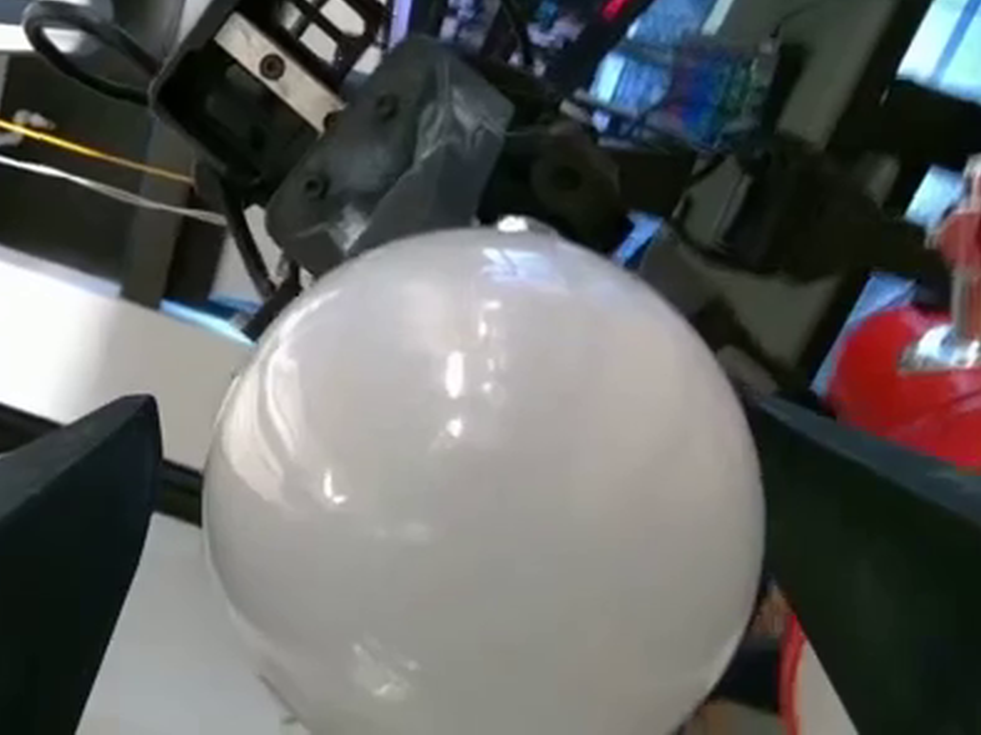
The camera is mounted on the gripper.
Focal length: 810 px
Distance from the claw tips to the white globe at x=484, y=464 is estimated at 0.03 m.
